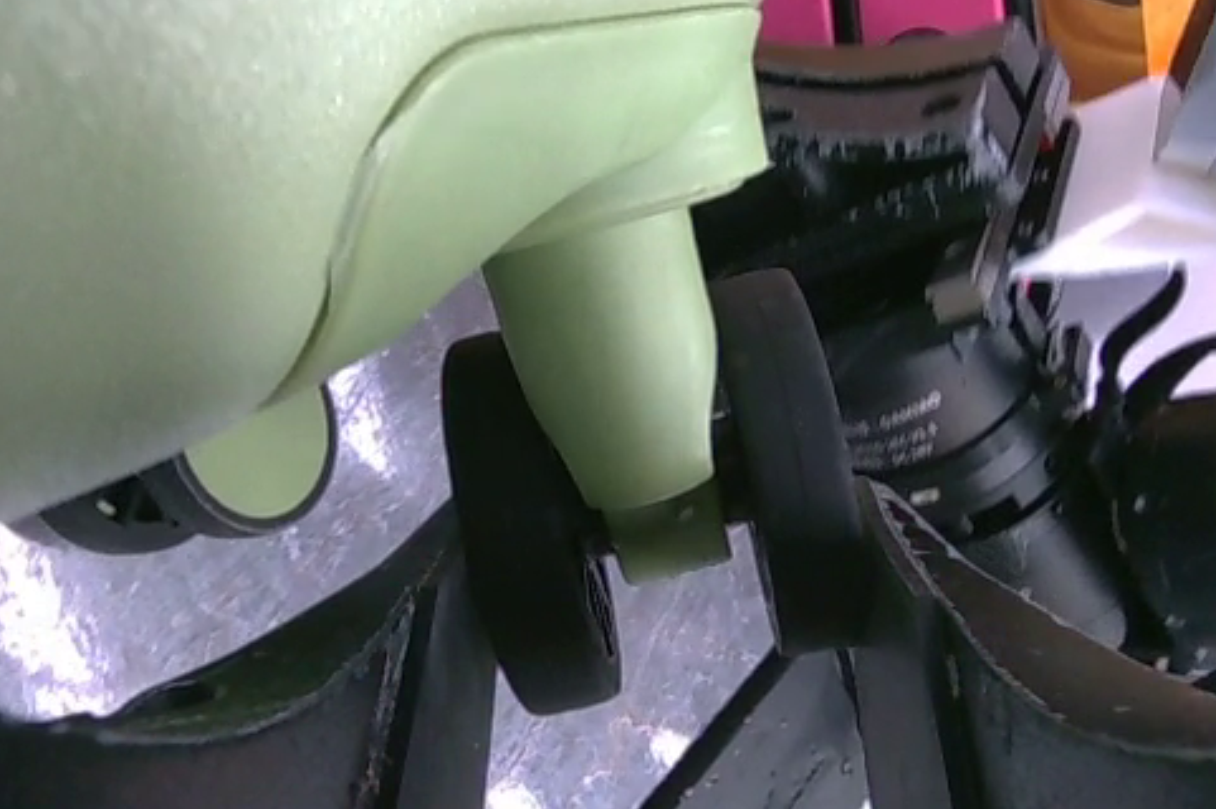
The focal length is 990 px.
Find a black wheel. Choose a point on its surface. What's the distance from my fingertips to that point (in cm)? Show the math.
Where the fingertips would meet: pixel (685, 507), depth: about 14.9 cm
Black wheel: pixel (527, 532), depth: about 12.4 cm
Ahead = object depth - fingertip depth = 12.4 - 14.9 = -2.5 cm
Right of the fingertips: about -2.0 cm
Down from the fingertips: about 0.0 cm
Straight-line distance = sqrt(ahead^2 + right^2 + down^2) = sqrt((-2.5)^2 + (-2.0)^2 + 0.0^2) = 3.2 cm
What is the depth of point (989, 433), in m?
0.210
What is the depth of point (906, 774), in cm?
11.3
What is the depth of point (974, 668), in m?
0.085
